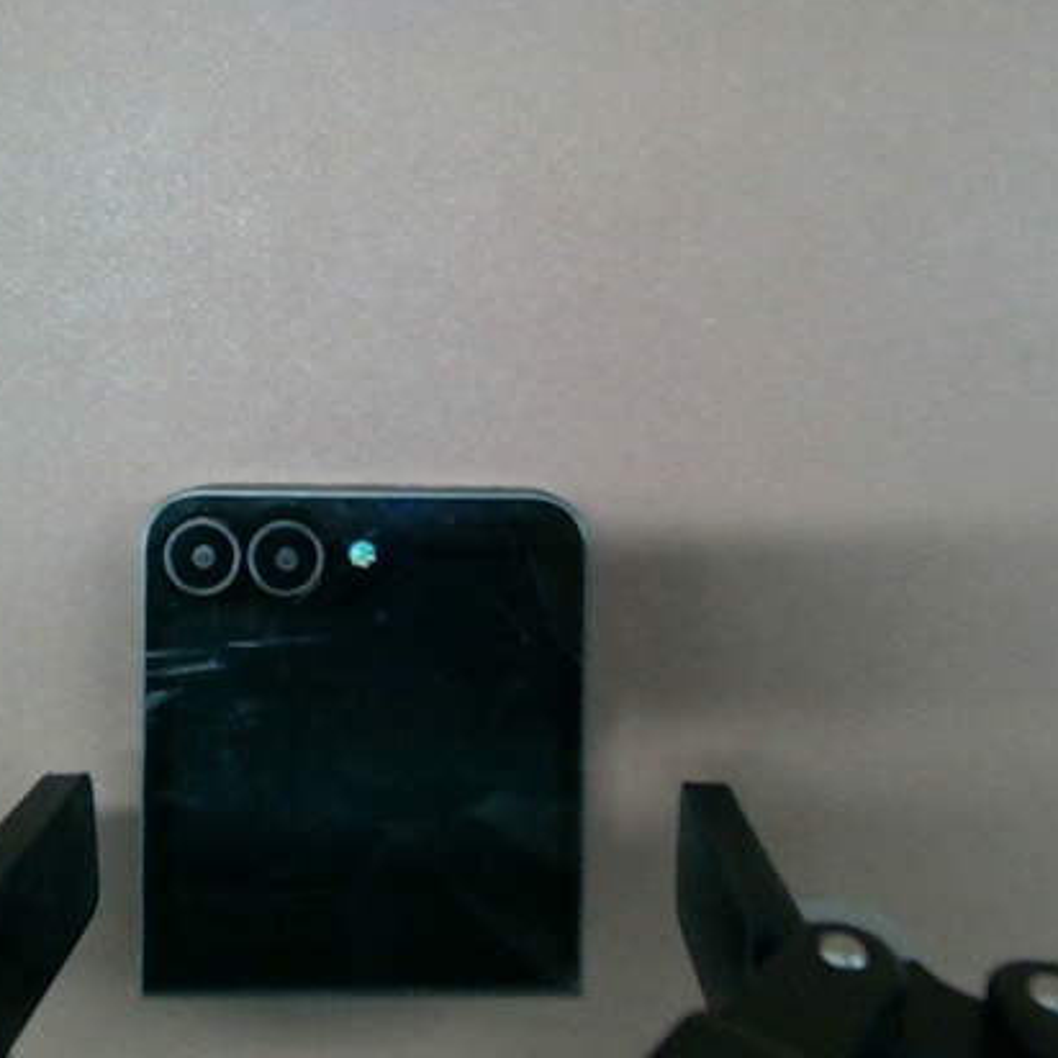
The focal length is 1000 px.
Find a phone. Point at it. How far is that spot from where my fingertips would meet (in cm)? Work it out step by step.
Where the fingertips would meet: at (395, 807), depth ≈ 16.4 cm
Phone: at (365, 794), depth ≈ 16.4 cm
Ahead = object depth - fingertip depth = 16.4 - 16.4 = 0.0 cm
Right of the fingertips ≈ -0.5 cm
Down from the fingertips ≈ -0.2 cm
Total distance = √(ahead² + right² + down²) = √(0.0² + (-0.5)² + (-0.2)²) = 0.5 cm
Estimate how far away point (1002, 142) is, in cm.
17.5
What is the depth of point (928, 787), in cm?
17.6
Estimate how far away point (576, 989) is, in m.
0.165
